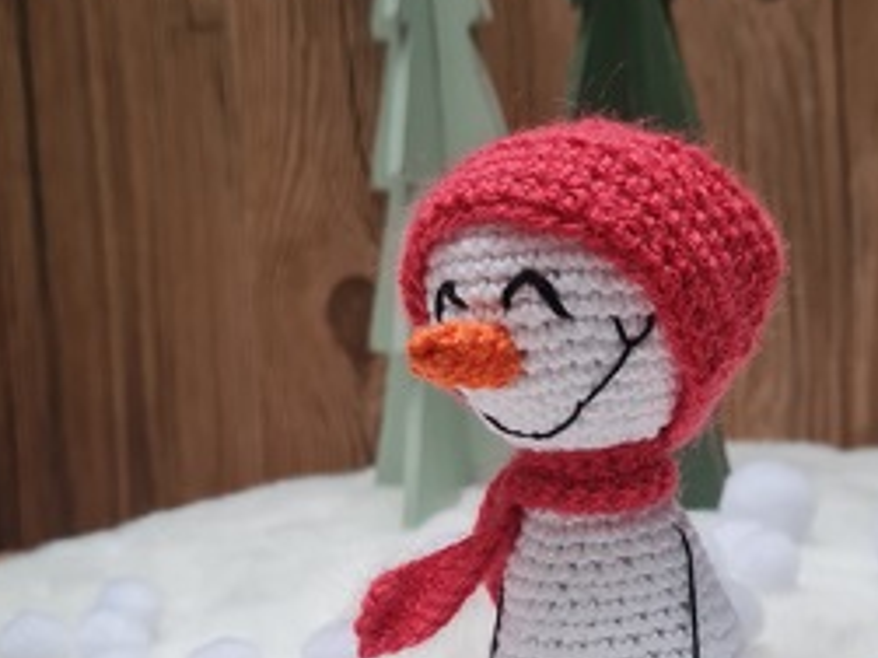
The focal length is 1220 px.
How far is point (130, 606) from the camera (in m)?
0.40
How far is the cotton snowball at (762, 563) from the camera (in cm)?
37.5
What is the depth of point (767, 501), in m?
0.46
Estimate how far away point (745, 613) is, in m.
0.35
